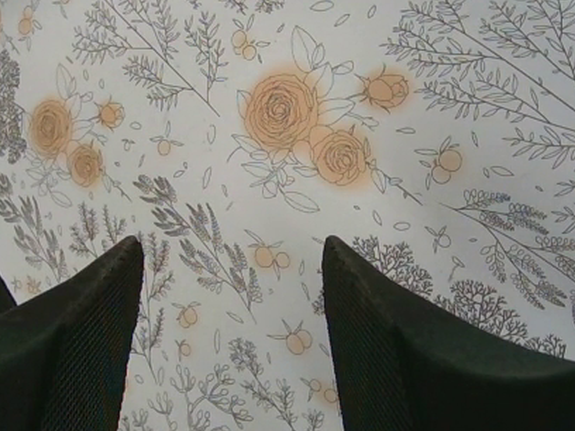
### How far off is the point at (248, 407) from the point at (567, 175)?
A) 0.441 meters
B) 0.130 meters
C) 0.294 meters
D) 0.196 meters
D)

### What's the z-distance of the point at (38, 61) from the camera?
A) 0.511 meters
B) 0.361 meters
B)

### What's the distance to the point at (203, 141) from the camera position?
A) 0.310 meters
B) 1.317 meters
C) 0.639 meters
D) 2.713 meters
A)

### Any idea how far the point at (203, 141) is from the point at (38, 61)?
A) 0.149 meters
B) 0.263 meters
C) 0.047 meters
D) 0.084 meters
A)

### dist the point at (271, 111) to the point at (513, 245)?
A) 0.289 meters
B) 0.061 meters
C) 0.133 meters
C)

